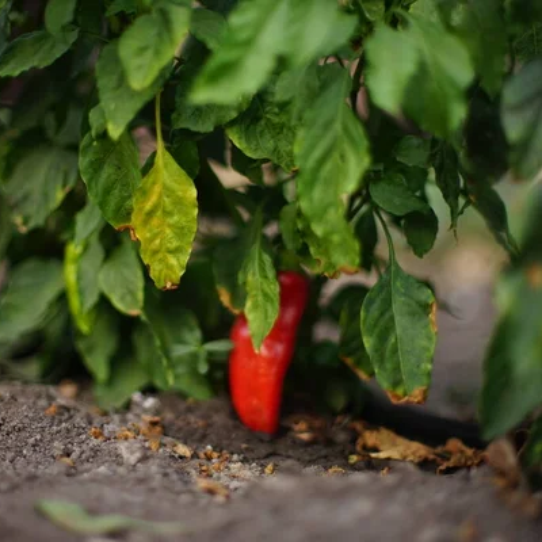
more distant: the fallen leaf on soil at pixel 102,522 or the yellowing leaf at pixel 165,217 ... The yellowing leaf
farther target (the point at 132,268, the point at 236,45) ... The point at 132,268
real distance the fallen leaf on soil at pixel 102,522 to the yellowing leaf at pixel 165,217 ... 22.6 cm
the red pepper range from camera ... 93.1 cm
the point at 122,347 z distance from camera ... 100.9 cm
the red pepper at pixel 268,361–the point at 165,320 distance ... 9.1 cm
